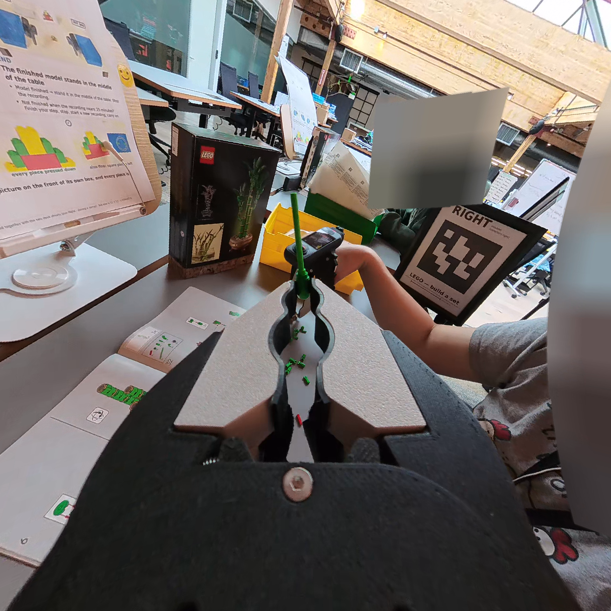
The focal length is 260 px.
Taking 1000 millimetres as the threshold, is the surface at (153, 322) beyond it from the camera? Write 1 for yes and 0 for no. 0
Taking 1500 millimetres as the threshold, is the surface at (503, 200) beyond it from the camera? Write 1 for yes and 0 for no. 1
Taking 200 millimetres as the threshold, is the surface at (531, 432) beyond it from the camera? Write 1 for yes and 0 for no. 1
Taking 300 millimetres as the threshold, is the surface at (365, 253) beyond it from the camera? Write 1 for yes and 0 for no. 1
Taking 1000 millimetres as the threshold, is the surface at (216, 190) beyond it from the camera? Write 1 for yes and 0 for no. 0
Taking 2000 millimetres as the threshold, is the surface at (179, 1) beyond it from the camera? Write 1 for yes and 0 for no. 1
